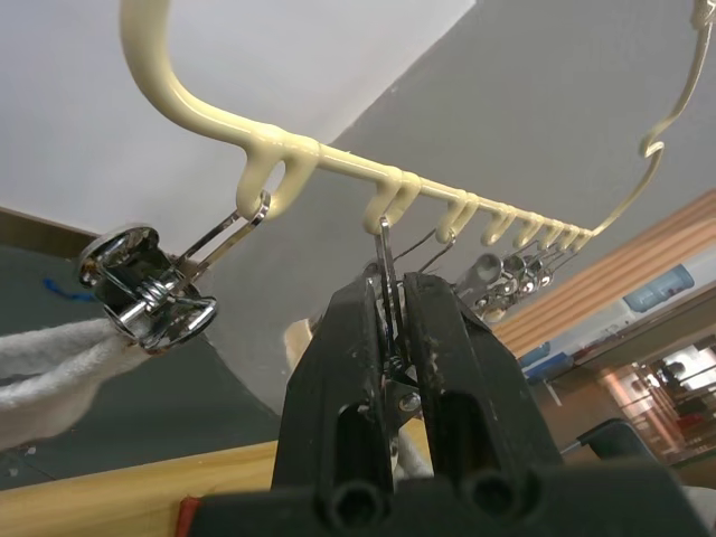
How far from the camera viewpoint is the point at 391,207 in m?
0.116

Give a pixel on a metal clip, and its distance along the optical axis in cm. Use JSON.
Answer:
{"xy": [386, 293], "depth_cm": 10.2}

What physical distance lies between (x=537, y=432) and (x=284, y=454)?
3.7cm

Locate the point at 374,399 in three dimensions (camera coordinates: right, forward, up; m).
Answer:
(0.002, 0.065, -0.020)

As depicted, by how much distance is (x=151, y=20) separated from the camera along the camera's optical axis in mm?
69

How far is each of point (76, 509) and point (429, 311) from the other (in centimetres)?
28.4

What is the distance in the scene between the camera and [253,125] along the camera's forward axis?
8.8 centimetres

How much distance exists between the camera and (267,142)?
9.1 cm

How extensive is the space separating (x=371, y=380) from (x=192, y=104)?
0.201 feet

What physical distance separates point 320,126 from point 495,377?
1097mm

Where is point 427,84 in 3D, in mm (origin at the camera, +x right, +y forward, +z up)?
(127, 879, 357)

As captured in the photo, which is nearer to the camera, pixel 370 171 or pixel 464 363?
pixel 464 363

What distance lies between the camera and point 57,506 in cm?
24.9

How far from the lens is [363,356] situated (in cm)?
7.1

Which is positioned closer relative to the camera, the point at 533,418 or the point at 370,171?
the point at 533,418

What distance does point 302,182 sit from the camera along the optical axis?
0.102 metres

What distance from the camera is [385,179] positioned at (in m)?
0.108

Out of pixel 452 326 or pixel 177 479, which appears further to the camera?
pixel 177 479
